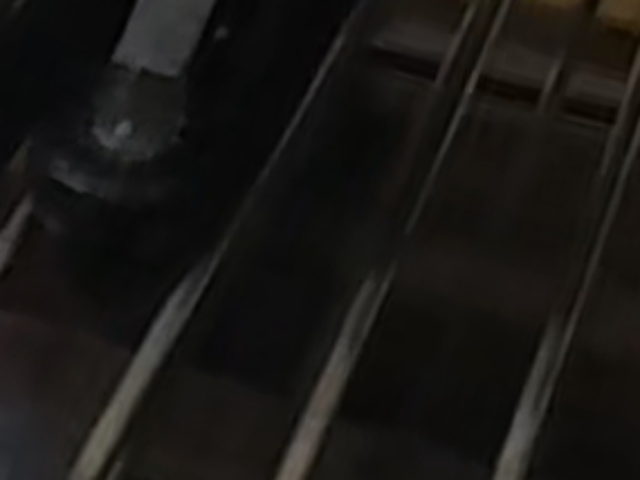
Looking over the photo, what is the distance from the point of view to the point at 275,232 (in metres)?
0.92

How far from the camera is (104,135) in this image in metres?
0.57

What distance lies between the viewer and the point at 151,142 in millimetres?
569

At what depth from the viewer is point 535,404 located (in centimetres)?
55.8

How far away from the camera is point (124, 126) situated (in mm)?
573

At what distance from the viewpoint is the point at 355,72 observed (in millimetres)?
955

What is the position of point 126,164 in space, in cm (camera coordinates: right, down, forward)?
(-6.6, -2.6, 56.3)

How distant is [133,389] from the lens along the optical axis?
0.56 meters

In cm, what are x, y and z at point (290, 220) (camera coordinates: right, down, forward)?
(-1.6, -1.1, 93.0)

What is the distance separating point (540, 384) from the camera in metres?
0.56

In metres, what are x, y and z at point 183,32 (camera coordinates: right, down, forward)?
(-0.050, -0.076, 0.598)

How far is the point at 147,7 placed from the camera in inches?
23.88
